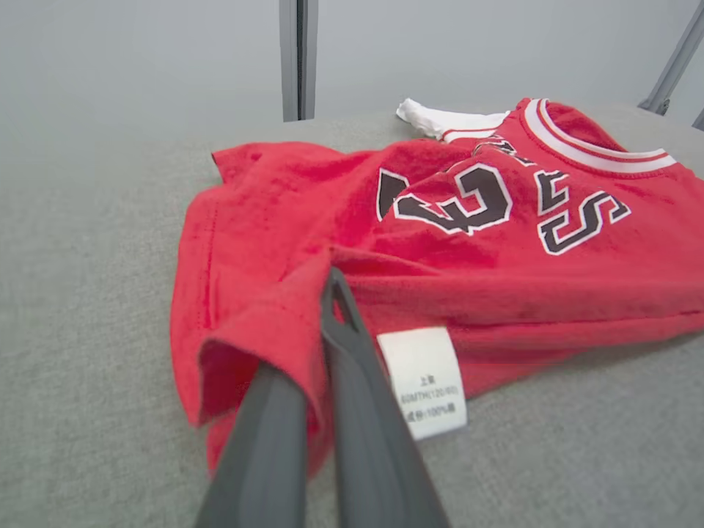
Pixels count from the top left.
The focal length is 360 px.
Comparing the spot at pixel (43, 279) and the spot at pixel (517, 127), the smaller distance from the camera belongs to the spot at pixel (43, 279).
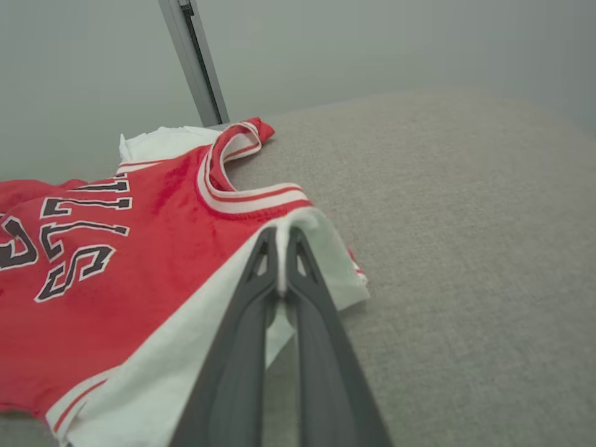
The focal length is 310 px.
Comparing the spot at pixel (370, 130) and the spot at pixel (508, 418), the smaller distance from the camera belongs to the spot at pixel (508, 418).
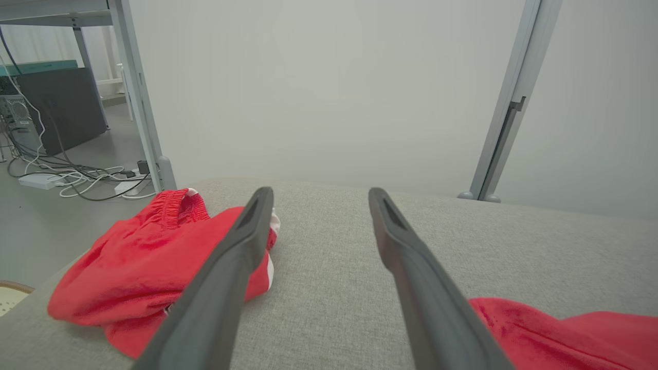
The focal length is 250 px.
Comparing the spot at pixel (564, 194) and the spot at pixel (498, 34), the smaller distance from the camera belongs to the spot at pixel (498, 34).
